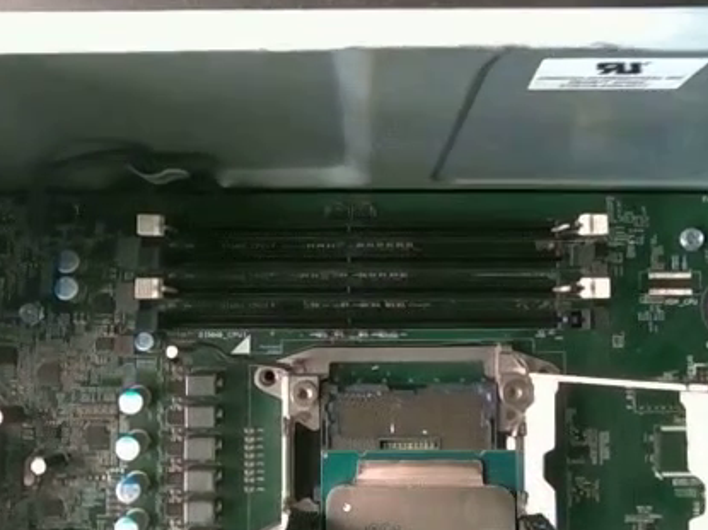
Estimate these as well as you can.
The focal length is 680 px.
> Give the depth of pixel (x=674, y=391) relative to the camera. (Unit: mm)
226 mm
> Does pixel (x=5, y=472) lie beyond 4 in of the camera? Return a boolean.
true
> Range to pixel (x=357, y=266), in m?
0.229 m
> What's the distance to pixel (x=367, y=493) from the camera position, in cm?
14.5 cm
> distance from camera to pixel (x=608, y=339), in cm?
22.8 cm
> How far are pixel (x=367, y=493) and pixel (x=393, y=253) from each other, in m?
0.100 m
